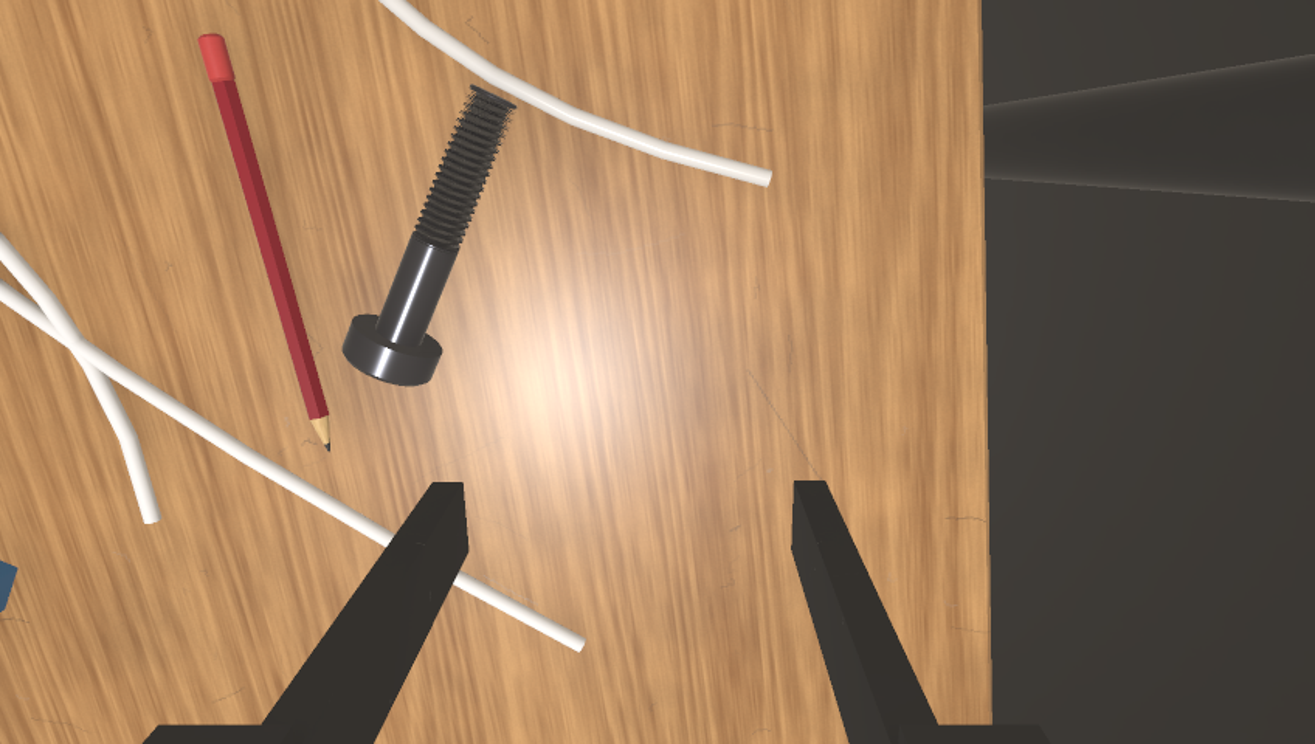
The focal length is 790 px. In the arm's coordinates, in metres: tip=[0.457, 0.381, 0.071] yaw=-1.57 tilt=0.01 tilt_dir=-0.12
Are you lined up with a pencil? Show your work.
Pencil: pixel (265, 228)
Where the gripper would land: (643, 382)
Error right in the image ≈ -0.124 m
Error up in the image ≈ 0.056 m
Image right, in the arm's axes = (cos(yaw), sin(yaw)) = (cos(-1.57), sin(-1.57)) = (0.001, -1.000)
Image up, in the arm's axes = (-sin(yaw), cos(yaw)) = (1.000, 0.001)
Move = error right × image right + error up × image up = -0.124 × (0.001, -1.000) + 0.056 × (1.000, 0.001) = (0.056, 0.124) m
Goal = tip + move = (0.457, 0.381) + (0.056, 0.124) = (0.513, 0.505) m
Length of the move = √(0.056² + 0.124²) = 0.136 m
Lined up (within 0.02 m)? 0.136 ≥ 0.02, so no
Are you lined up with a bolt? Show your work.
Bolt: pixel (430, 253)
Where the gripper would land: (643, 382)
Error right in the image ≈ -0.065 m
Error up in the image ≈ 0.049 m
Image right, in the arm's axes = (cos(yaw), sin(yaw)) = (cos(-1.57), sin(-1.57)) = (0.001, -1.000)
Image up, in the arm's axes = (-sin(yaw), cos(yaw)) = (1.000, 0.001)
Move = error right × image right + error up × image up = -0.065 × (0.001, -1.000) + 0.049 × (1.000, 0.001) = (0.049, 0.065) m
Goal = tip + move = (0.457, 0.381) + (0.049, 0.065) = (0.506, 0.446) m
Length of the move = √(0.049² + 0.065²) = 0.081 m
Lined up (within 0.02 m)? 0.081 ≥ 0.02, so no
